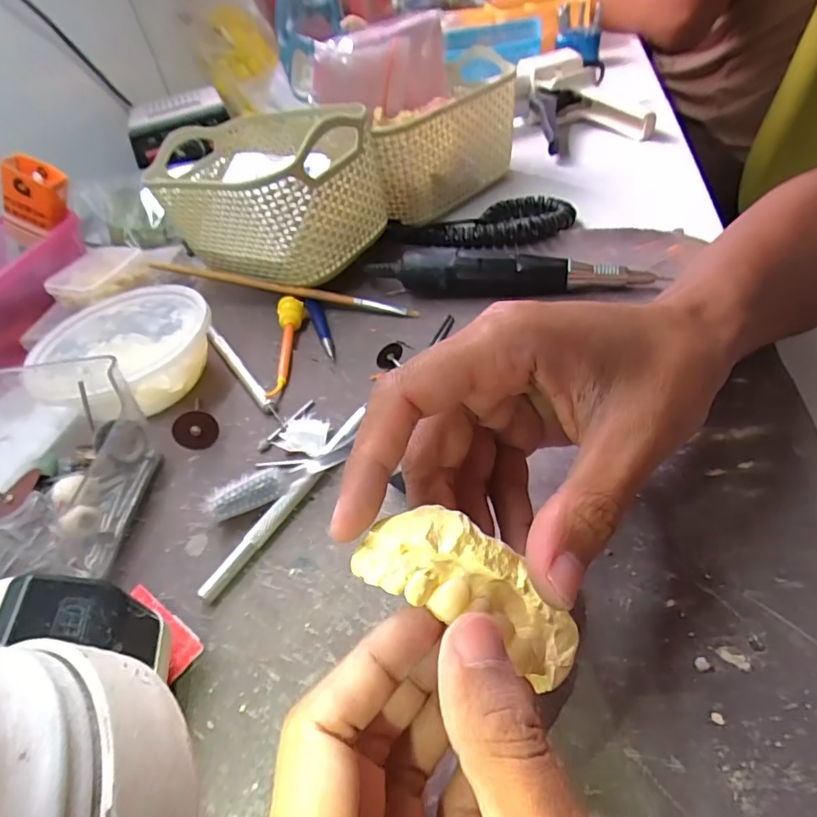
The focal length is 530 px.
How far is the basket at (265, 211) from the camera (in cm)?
40.4
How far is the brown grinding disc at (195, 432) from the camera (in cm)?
28.4
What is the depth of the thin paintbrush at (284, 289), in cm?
37.4
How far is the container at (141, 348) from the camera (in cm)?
31.5
